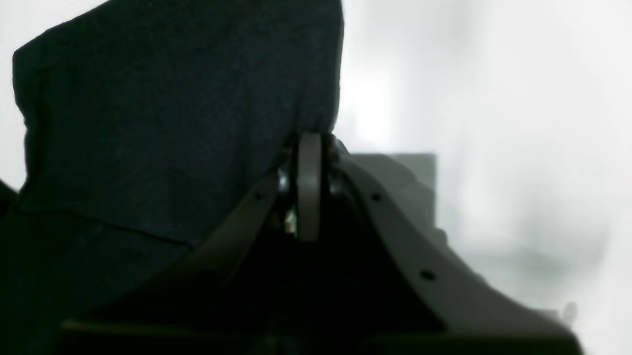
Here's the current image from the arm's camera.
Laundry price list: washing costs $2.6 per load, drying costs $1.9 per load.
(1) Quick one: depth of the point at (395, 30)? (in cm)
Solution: It's roughly 11.3cm from the lens.
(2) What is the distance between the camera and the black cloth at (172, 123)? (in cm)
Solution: About 13.3cm.
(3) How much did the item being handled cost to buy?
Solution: The photo can't show that.
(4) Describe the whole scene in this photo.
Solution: A close-up view shows dark, nearly black fabric lying on a bright white surface. Dark gripper parts reach in from the bottom and meet at the fabric. A soft grey shadow falls on the white surface to the right.
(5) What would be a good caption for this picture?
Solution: A dark gripper reaches into black fabric on a white surface.
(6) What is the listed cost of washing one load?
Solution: $2.6
